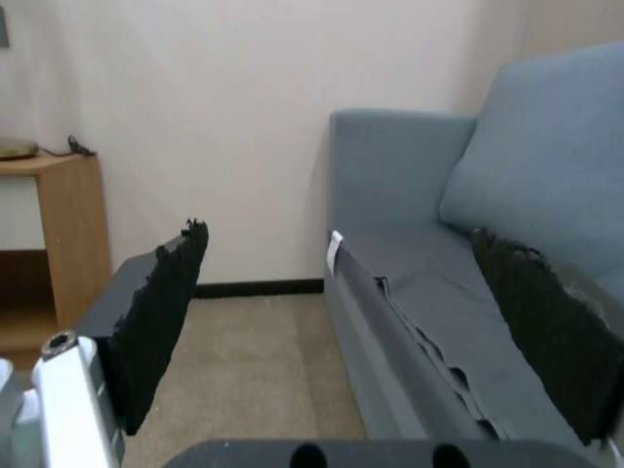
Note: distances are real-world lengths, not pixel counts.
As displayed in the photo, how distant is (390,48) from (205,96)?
27.83 inches

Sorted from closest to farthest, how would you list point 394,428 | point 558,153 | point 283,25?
point 394,428
point 558,153
point 283,25

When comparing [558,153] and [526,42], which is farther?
[526,42]

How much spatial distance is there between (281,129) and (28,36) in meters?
0.838

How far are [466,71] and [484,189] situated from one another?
0.538 metres

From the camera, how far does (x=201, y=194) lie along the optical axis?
1197 mm

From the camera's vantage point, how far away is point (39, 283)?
1.106 metres

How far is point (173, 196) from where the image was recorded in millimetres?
1182

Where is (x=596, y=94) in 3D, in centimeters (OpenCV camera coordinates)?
(64.7, -24.0, 71.7)

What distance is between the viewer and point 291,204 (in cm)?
126.5

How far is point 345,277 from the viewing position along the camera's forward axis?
33.22 inches

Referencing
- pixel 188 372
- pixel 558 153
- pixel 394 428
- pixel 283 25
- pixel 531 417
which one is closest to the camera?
pixel 531 417

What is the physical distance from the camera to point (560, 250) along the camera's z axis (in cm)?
67.9

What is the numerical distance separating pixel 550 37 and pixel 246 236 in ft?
4.127

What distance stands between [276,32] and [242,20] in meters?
0.121

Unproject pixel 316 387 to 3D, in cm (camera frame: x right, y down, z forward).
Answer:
(1.2, 32.9, 90.8)

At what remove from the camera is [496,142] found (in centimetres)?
94.0

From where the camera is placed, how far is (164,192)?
3.848 ft

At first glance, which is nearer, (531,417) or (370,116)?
(531,417)

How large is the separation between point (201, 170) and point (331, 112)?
52.0cm

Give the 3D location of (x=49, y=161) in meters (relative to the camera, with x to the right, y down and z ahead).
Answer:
(-0.736, -0.154, 0.878)

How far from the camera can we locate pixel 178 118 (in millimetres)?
1135
